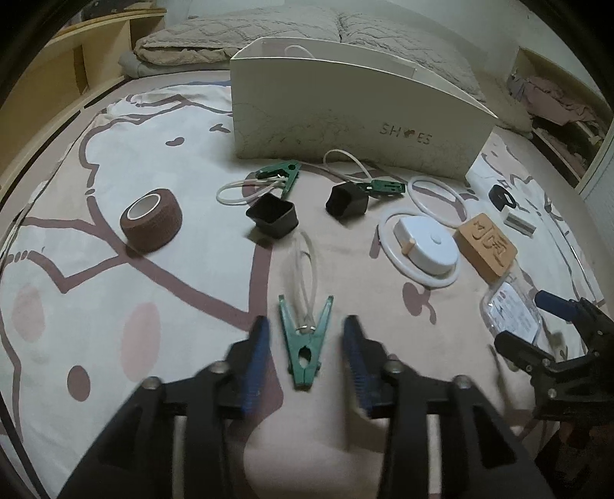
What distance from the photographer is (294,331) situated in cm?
12.2

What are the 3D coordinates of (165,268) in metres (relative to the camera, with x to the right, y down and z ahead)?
(-0.092, 0.004, 0.137)

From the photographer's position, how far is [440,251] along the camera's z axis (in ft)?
0.524

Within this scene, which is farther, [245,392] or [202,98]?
[202,98]

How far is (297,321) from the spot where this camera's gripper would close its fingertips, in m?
0.004

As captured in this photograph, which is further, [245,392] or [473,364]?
[473,364]

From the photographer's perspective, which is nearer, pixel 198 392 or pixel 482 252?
pixel 198 392

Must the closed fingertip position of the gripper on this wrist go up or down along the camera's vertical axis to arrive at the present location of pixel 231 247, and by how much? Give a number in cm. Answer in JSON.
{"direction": "up", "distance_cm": 4.5}

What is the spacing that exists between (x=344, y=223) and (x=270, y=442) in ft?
0.512

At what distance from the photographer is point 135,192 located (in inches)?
6.89

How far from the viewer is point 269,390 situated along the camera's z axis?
0.348 ft

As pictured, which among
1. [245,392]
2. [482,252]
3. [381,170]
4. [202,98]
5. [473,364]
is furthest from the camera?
[202,98]

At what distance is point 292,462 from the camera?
0.278 ft

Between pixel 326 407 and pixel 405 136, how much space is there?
254 mm

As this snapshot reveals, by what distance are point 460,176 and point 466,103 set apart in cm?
11.5

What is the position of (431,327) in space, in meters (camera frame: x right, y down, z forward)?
(0.085, 0.043, 0.136)

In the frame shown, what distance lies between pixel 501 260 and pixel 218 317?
0.772 ft

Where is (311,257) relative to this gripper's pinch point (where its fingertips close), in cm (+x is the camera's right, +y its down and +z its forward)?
(0.5, -3.9, 2.7)

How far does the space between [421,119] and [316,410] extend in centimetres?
26.6

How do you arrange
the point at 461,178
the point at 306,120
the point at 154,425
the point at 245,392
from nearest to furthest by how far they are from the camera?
the point at 154,425 < the point at 245,392 < the point at 306,120 < the point at 461,178

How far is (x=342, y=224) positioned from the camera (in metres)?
0.179

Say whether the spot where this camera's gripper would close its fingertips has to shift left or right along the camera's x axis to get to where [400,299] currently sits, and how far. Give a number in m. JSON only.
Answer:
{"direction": "right", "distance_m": 0.064}

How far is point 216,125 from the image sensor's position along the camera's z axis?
10.30 inches

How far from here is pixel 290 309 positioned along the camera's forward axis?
13.4cm

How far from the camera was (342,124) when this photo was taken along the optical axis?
0.201 meters

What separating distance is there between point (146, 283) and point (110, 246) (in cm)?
5.9

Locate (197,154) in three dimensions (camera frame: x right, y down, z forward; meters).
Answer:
(-0.118, -0.120, 0.222)
